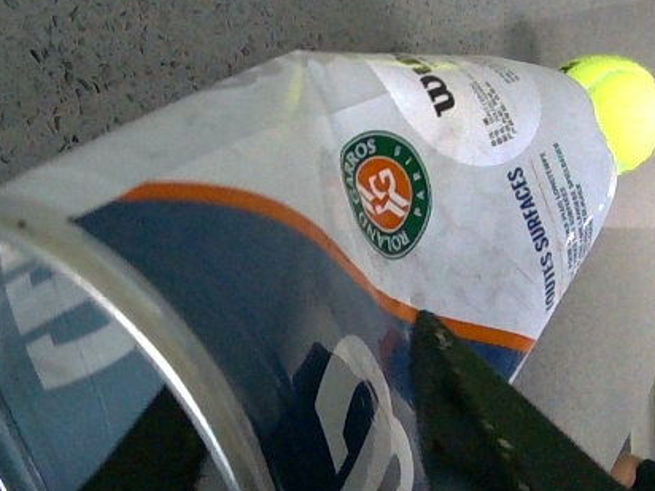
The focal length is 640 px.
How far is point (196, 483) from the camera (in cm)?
6.6
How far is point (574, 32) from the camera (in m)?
0.441
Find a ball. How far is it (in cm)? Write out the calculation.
Position in the image: (628, 99)
Edge pixels: (599, 54), (652, 152)
Size in the image = √((652 - 599)² + (152 - 54)²) = 111 px
True size ≈ 5.7 cm
Distance = focal length · true size / size in the image = 640 · 5.7 / 111 = 32.9 cm
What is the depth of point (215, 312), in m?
0.075
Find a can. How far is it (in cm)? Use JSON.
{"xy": [320, 166], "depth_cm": 10.6}
